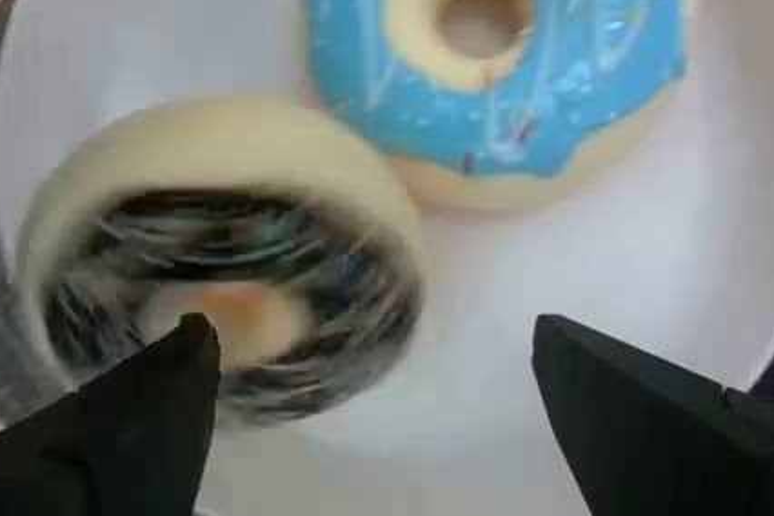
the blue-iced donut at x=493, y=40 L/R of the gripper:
right
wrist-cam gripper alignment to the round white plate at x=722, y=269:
right by 72 mm; up by 7 mm
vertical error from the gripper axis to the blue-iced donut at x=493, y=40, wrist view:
up by 51 mm
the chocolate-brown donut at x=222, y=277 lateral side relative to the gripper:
left
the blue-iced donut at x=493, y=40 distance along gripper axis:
32 mm
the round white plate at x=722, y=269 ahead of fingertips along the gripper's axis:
16 mm
